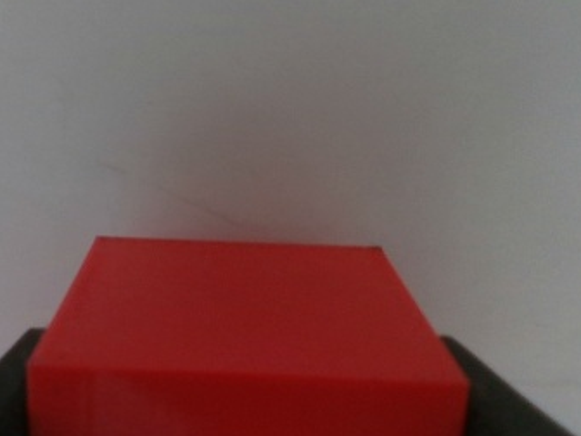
depth to the red cube seen at [241, 374]	0.09 m.
Distance (the red cube seen at [241, 374], pixel [308, 296])	0.03 m.
range to pixel [263, 359]	0.10 m.
3D dist pixel [263, 359] to pixel [185, 154]	0.06 m.
pixel [260, 269] to pixel [510, 376] dist	0.06 m.
